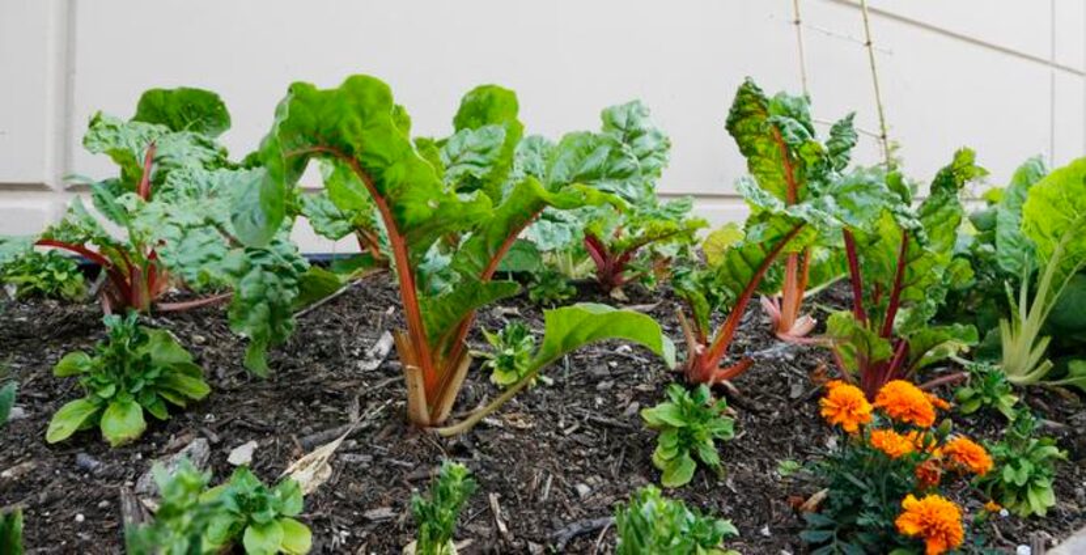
| estimated width of the rosette of green leaves at x=126, y=382 (cm) | 16 |
| closer to camera (the crinkled green leaf at x=185, y=110 vs the rosette of green leaves at x=126, y=382) | rosette of green leaves |
